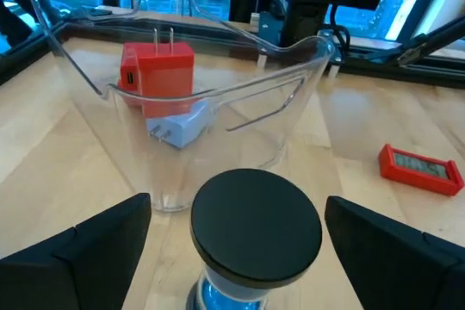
**Question:** Give the two-axis move, ignoring depth, that centers the gripper on the red cube at x=158, y=77. Roughly is fine. Answer in a sentence.
**Answer:** You point straight at the red cube at x=158, y=77 after moving 53 mm left and 40 mm up.

**Question:** Approach-axis distance from fingertips to the red cube at x=158, y=77, please. Roughly is fine. Answer in a sentence.
**Answer:** Depth-wise, along the approach, the red cube at x=158, y=77 lies in front of the fingers by 140 mm.

**Question:** Please say distance from gripper finger tip until the black round spool at x=256, y=226. Roughly is fine. Answer in a sentence.
**Answer:** The black round spool at x=256, y=226 lies roughly 18 mm from the fingertips.

